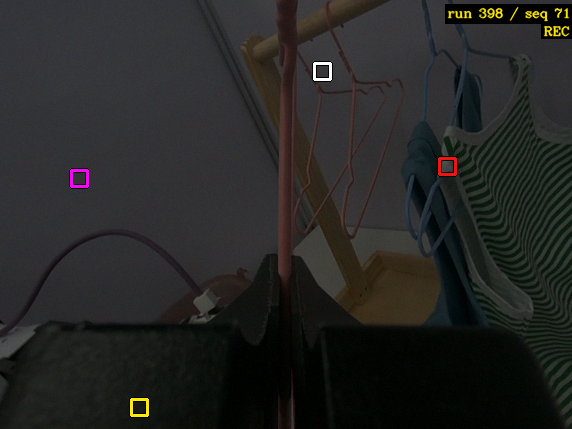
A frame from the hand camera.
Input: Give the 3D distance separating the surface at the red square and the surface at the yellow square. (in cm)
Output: 30.9 centimetres
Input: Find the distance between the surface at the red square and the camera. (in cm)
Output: 29.4 centimetres
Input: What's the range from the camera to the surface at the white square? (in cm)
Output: 83.1 centimetres
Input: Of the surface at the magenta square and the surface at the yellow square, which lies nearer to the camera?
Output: The surface at the yellow square
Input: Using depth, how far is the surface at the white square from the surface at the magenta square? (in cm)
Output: 60.4 centimetres
